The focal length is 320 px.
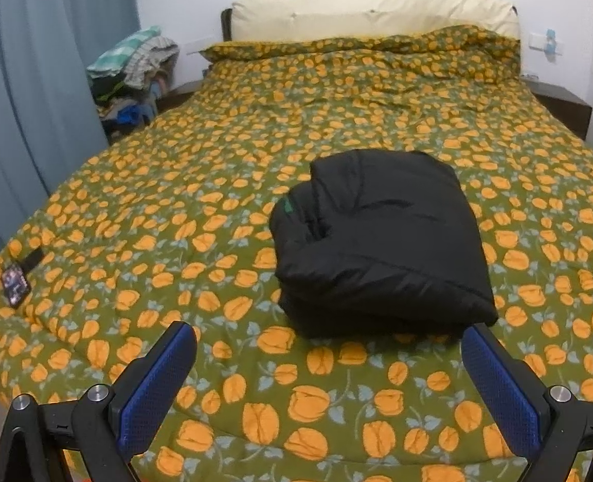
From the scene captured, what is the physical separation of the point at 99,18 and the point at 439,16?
2.019 m

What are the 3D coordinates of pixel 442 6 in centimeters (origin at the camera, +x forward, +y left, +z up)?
(113.9, -69.2, 117.0)

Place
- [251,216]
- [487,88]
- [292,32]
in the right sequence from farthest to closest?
1. [292,32]
2. [487,88]
3. [251,216]

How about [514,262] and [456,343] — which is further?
[514,262]

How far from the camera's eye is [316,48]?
1331 mm

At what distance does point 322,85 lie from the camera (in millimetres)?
1227

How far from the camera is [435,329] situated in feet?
1.217

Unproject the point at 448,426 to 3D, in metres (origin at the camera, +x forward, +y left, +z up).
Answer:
(0.281, -0.163, -0.209)

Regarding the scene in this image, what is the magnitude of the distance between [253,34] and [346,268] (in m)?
1.676

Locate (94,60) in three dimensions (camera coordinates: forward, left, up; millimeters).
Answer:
(1492, 1331, 1132)

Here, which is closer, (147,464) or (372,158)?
(147,464)

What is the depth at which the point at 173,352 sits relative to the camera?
0.304 ft

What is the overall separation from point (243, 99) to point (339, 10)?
2.330ft

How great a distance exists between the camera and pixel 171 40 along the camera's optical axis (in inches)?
69.25

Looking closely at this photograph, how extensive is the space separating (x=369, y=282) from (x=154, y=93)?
83.39 inches

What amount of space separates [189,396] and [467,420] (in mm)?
329

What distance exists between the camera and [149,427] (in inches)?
2.81

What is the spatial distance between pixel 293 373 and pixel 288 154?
588 mm

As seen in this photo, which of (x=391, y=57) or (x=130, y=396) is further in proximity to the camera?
(x=391, y=57)

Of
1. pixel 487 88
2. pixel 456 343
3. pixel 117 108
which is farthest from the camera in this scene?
pixel 117 108

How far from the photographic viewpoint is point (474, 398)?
293 mm

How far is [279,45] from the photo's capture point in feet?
4.561

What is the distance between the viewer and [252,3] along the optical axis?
141.4cm
